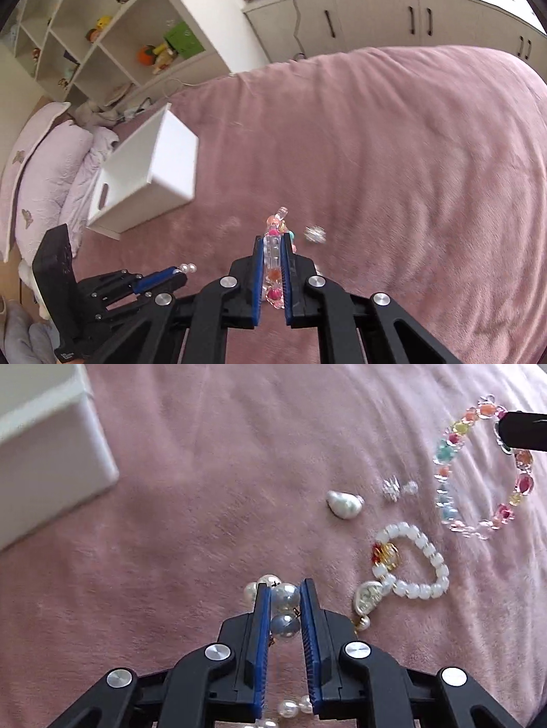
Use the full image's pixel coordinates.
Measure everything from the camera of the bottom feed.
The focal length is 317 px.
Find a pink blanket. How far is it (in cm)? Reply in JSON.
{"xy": [250, 405], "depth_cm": 26.5}
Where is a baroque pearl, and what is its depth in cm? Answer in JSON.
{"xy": [343, 502], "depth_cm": 22.8}
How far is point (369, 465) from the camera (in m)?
0.258
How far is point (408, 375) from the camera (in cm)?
33.3
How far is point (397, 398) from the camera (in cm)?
30.8
